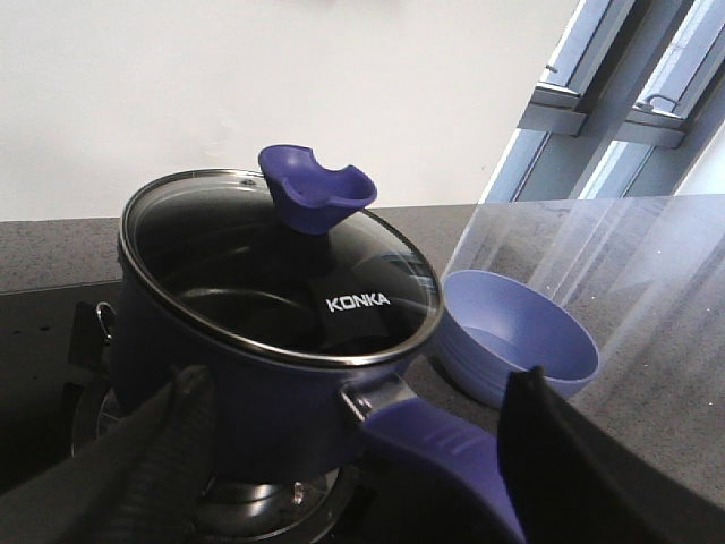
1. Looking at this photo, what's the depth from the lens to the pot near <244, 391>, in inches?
9.2
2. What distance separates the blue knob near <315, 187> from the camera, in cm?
27.6
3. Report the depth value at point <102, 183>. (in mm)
491
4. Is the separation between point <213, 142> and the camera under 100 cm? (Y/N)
Y
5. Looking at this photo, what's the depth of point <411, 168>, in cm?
75.7
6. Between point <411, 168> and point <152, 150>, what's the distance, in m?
0.361
